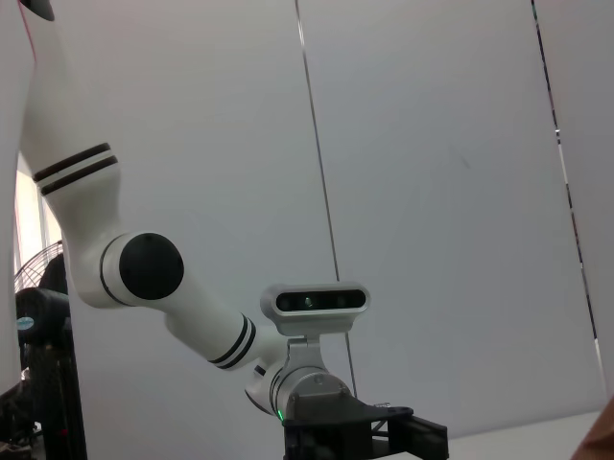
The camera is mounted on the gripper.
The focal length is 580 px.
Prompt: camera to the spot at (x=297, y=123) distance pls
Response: Its depth is about 88.2 centimeters.

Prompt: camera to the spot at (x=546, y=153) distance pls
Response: Its depth is about 95.5 centimeters.

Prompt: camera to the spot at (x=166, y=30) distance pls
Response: Its depth is about 85.2 centimeters.

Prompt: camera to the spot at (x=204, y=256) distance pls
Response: Its depth is about 83.0 centimeters.

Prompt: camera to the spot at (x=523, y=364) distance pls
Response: Its depth is about 91.7 centimeters.

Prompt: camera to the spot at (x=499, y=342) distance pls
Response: Its depth is about 91.2 centimeters.

